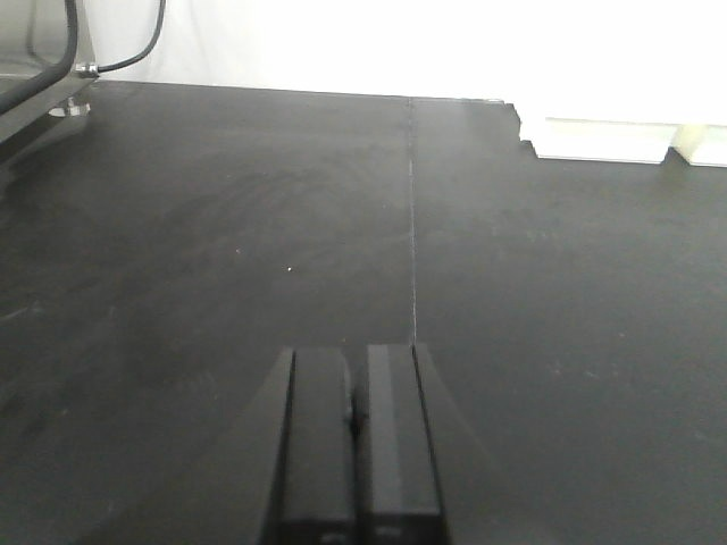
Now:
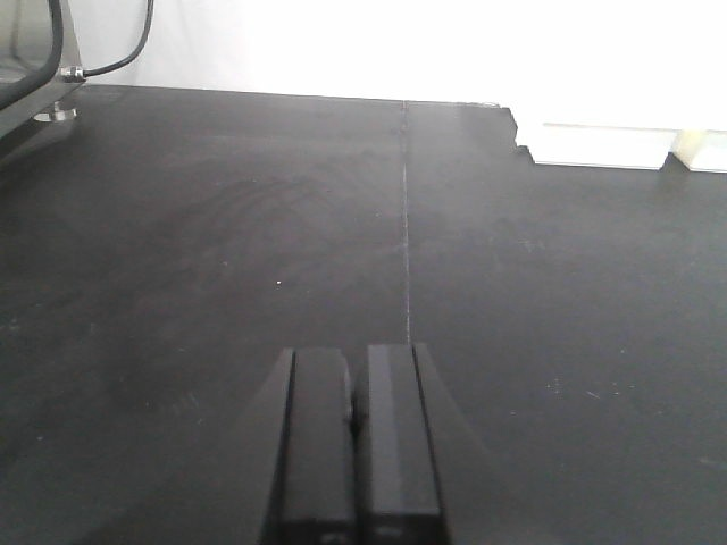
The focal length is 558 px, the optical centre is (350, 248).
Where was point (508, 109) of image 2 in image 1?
[512, 105]
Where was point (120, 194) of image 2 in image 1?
[135, 186]
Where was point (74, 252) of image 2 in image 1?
[92, 240]
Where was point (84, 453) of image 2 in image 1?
[107, 425]
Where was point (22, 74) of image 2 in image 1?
[37, 70]
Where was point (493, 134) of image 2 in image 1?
[497, 129]
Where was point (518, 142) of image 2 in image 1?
[522, 137]
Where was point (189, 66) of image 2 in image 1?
[199, 63]
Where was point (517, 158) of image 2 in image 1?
[521, 152]
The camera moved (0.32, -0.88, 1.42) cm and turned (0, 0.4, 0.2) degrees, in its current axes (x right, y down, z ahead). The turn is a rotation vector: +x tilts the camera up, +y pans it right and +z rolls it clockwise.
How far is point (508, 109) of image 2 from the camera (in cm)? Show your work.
Same point in image 1: (512, 105)
Lens distortion: small
Without the rotation = (512, 105) rotated by (0, -0.4, -0.2) degrees = (507, 105)
Parallax in y = 105 − 109 = -4 px, too small to triangulate
Estimated depth ≈ 74.9 cm
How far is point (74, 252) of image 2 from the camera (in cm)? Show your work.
Same point in image 1: (92, 240)
Lens distortion: small
Without the rotation = (92, 240) rotated by (0, -0.4, -0.2) degrees = (87, 241)
Parallax in x = 87 − 74 = 13 px
Pixels from centre = 87 − 350 = -263 px
Depth = (focal length × move right − pixels from centre × move ahead) ÷ parallax = (558 × 0.32 − (-263) × 1.42) ÷ 13 = (178.56 − (-373.46)) ÷ 13 = 552.02 ÷ 13 = 42.5 cm
